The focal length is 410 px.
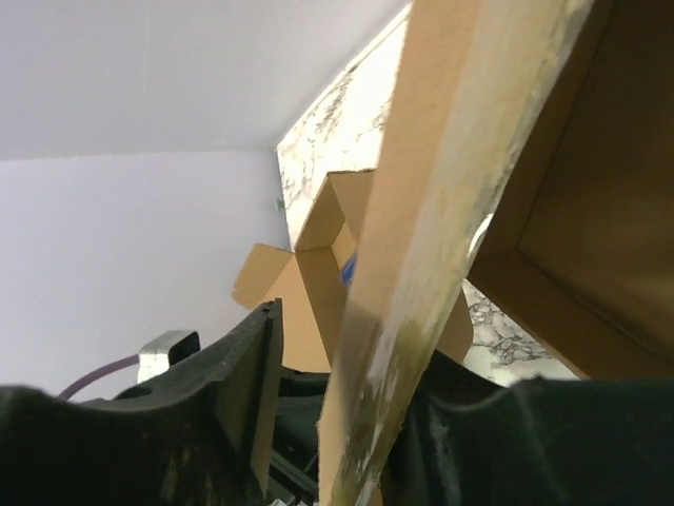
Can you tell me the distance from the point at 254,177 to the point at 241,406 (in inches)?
31.21

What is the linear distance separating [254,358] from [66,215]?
0.749 m

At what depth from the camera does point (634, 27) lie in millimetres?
226

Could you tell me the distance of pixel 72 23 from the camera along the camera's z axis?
0.379m

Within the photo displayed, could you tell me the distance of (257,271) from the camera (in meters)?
0.669

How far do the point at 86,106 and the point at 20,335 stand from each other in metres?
0.388

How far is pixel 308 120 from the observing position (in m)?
0.658

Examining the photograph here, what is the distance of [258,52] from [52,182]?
46.1 cm

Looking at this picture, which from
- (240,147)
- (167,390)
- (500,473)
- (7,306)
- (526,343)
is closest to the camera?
(500,473)

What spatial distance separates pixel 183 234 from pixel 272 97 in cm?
32.1

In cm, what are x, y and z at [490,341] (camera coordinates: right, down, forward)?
(13.5, 7.6, 37.0)

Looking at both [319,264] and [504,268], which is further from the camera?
[319,264]

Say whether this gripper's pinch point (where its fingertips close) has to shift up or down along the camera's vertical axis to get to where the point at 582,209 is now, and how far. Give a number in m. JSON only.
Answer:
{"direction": "up", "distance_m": 0.050}

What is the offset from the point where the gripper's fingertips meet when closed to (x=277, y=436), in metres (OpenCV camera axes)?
(-0.037, 0.103, 0.130)

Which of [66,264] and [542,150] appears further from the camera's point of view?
[66,264]

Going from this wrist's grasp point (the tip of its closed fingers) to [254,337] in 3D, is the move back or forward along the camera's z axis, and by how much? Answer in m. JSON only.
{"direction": "back", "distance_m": 0.045}

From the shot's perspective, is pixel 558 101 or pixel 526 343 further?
pixel 526 343

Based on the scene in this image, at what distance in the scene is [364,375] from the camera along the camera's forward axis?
0.323 ft

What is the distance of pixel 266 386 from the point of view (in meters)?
0.118

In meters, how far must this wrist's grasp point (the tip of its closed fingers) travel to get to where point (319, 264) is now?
0.467

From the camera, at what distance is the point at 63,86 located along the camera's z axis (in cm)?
48.8

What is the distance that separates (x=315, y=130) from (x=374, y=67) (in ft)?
0.591

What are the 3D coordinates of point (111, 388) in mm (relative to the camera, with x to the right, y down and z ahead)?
(-396, 228, 706)

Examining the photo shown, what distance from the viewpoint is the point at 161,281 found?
0.754 meters

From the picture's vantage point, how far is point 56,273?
685mm

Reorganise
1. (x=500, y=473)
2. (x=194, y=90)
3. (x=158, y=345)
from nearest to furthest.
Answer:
(x=500, y=473) → (x=158, y=345) → (x=194, y=90)

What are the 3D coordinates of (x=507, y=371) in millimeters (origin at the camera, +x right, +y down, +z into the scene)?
(145, 100, 357)
